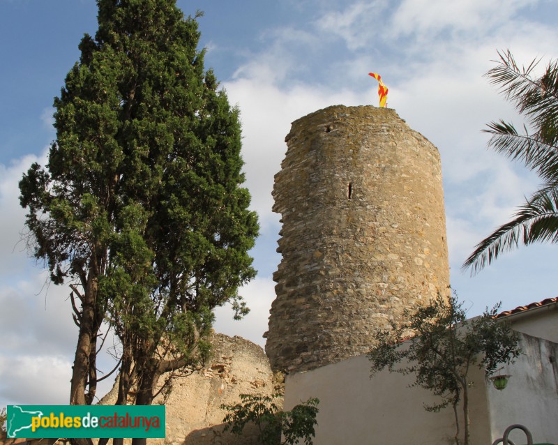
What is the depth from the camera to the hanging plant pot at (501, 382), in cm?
693.0
